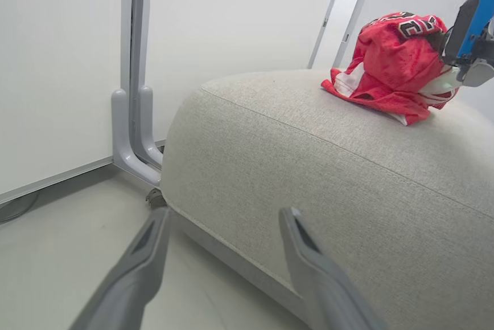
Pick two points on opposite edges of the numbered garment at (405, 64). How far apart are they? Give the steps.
Actual size ~ 14.1 cm
Edges: (373, 108), (440, 18)
Apparent size = sqrt((440 - 373)**2 + (108 - 18)**2) = 112 px
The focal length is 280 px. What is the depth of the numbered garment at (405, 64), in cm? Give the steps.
Depth = focal length * actual size / apparent size = 280 * 14.1 / 112 = 35.2 cm
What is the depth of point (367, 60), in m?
0.384
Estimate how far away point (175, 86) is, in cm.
75.6
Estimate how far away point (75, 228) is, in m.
0.575
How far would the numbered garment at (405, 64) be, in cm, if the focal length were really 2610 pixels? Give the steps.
Depth = focal length * actual size / apparent size = 2610 * 14.1 / 112 = 328.6 cm
